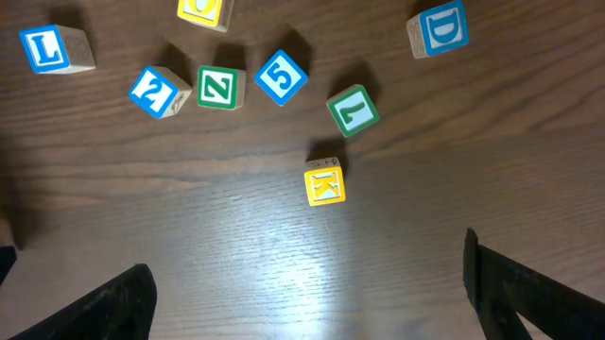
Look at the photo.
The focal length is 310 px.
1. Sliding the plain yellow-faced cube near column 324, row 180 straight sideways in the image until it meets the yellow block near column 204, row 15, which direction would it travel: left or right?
Left
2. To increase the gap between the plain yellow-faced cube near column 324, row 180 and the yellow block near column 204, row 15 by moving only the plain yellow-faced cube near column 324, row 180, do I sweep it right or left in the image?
Right
